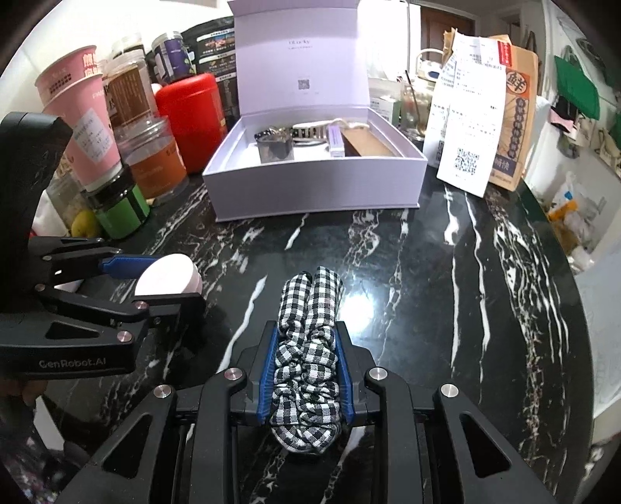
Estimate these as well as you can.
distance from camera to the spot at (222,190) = 0.22 metres
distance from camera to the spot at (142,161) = 0.23 metres
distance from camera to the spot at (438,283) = 0.18 metres
